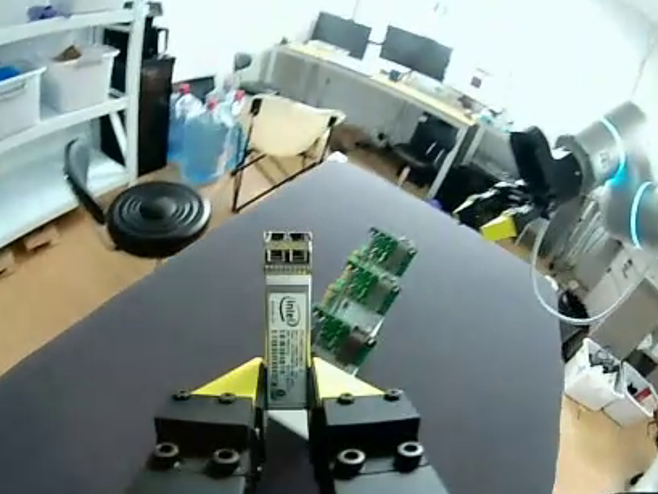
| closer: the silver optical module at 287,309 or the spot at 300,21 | silver optical module at 287,309 |
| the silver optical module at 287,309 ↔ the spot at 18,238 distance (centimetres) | 175.5 |
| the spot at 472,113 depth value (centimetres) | 241.6 |
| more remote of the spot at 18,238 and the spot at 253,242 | spot at 18,238 |
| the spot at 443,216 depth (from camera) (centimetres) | 81.8 |
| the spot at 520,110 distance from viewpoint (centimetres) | 250.2 |
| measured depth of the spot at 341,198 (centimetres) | 72.4 |
